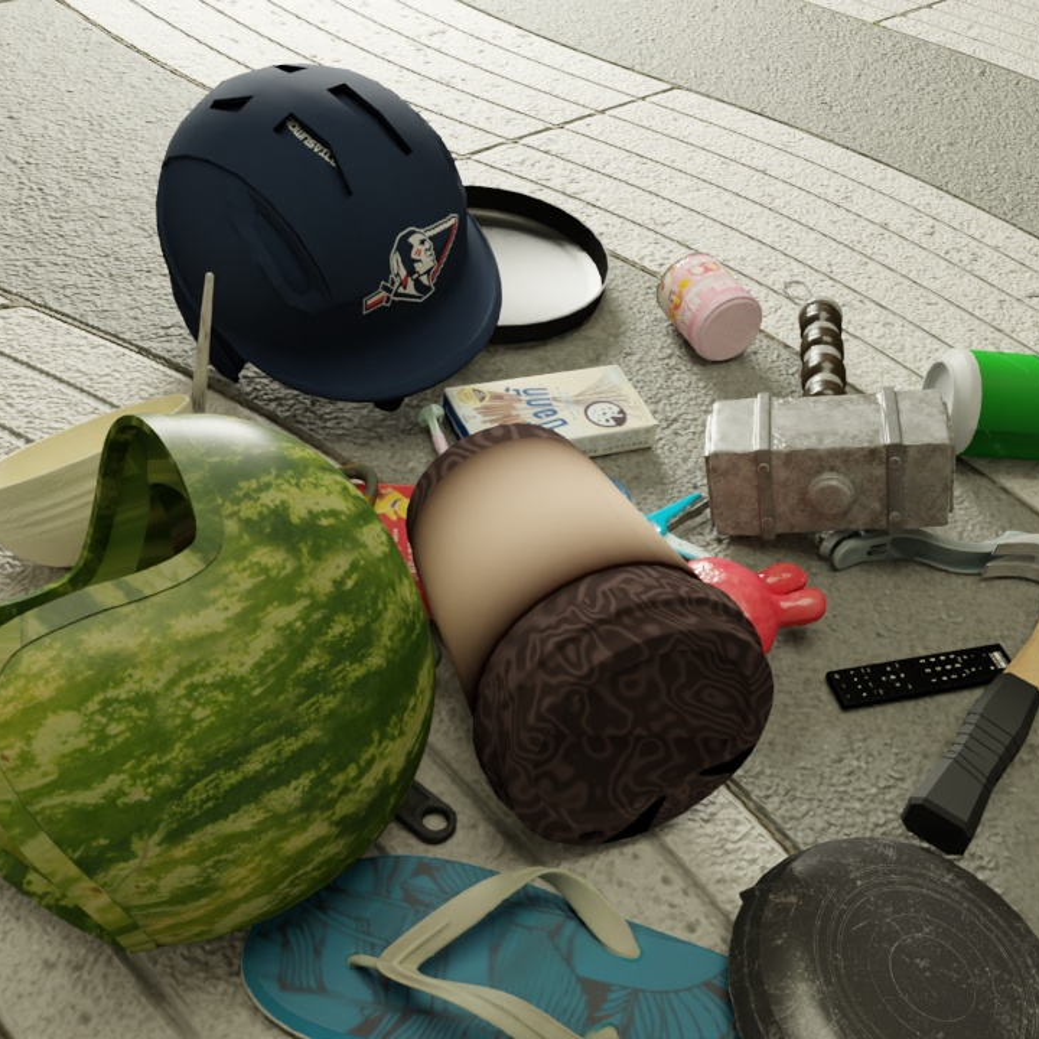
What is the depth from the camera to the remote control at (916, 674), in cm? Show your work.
Opposite edges: (830, 691), (1010, 661)
Physical span across the view ≈ 12.5 cm
Apparent span = √((1010 - 830)² + (691 - 661)²) = 182 px
Focal length ≈ 1320 px
Distance from the camera = focal length × physical span / apparent span = 1320 × 12.5 / 182 = 90.7 cm
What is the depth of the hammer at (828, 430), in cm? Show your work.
Opposite edges: (703, 455), (955, 455)
Physical span across the view ≈ 20.2 cm
Apparent span = 955 - 703 = 252 px
Distance from the camera = focal length × physical span / apparent span = 1320 × 20.2 / 252 = 105.8 cm
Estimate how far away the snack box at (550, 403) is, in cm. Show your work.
Opposite edges: (453, 429), (645, 403)
Physical span across the view ≈ 15.1 cm
Apparent span = √((645 - 453)² + (429 - 403)²) = 194 px
Distance from the camera = focal length × physical span / apparent span = 1320 × 15.1 / 194 = 102.7 cm
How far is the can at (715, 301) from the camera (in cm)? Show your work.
Opposite edges: (673, 264), (747, 349)
Physical span across the view ≈ 9.8 cm
Apparent span = √((747 - 673)² + (349 - 264)²) = 113 px
Distance from the camera = focal length × physical span / apparent span = 1320 × 9.8 / 113 = 114.5 cm
